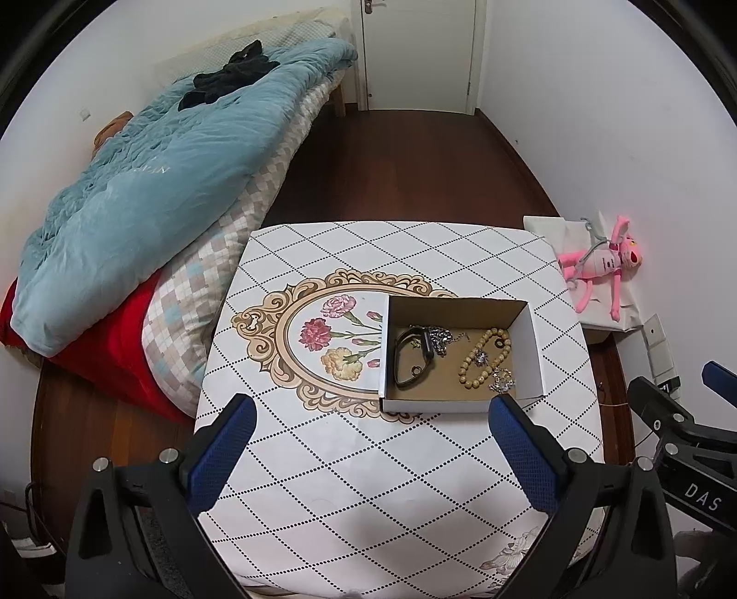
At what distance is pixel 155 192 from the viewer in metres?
0.347

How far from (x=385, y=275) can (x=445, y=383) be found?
0.181m

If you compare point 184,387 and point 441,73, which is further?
point 441,73

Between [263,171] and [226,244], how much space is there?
0.832 feet

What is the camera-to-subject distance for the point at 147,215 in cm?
33.5

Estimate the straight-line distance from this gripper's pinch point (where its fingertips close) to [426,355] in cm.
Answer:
20.5

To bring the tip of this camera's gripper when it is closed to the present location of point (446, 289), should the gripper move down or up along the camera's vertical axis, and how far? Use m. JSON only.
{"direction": "up", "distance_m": 0.070}

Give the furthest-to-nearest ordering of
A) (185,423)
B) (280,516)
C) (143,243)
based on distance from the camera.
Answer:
(185,423), (143,243), (280,516)

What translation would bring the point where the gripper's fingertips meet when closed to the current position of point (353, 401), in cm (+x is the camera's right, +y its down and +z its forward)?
(-2.1, 7.2, 20.0)

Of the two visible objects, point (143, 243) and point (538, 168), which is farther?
point (538, 168)

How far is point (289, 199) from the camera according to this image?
1.230 metres

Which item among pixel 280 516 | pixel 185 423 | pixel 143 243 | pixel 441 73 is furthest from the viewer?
pixel 441 73

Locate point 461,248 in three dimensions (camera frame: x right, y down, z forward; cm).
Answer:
(15.1, -10.7, 44.6)

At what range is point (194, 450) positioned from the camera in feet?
0.225

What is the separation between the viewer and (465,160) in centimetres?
138.7

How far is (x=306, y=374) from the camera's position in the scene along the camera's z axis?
1.146 ft

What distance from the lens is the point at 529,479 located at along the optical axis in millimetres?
70

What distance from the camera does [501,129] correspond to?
144.1 cm

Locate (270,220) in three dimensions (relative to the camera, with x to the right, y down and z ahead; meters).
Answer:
(-0.448, -0.411, 1.158)

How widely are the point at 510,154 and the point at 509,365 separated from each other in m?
1.643

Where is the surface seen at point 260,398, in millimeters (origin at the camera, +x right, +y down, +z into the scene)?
(-142, 110, 333)

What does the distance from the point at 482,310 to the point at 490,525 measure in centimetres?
26.8

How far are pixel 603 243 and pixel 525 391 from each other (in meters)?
0.730

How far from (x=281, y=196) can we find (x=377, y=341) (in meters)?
1.148

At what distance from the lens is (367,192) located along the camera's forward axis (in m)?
1.230

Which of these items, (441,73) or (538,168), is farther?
(441,73)

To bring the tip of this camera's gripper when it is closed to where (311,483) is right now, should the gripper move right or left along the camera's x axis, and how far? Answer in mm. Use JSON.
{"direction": "left", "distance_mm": 68}
